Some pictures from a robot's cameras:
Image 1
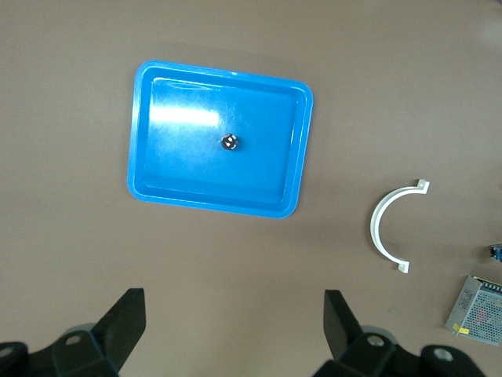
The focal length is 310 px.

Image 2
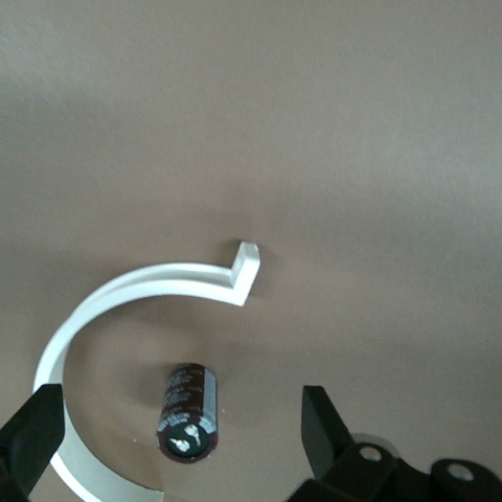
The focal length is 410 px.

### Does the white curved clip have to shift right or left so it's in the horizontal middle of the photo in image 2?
right

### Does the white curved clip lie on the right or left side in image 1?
right

